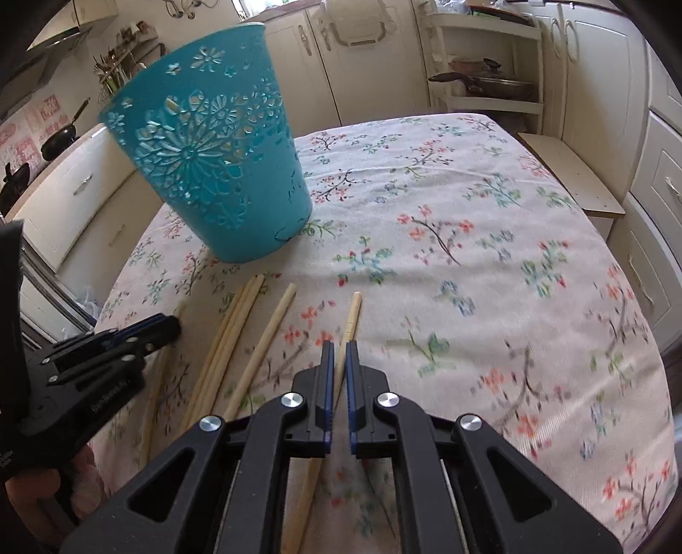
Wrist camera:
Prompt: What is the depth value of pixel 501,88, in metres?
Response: 0.501m

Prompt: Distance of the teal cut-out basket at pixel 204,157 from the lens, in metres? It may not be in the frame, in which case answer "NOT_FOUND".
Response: 0.121m

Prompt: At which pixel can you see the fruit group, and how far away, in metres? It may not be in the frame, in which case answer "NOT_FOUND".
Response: NOT_FOUND

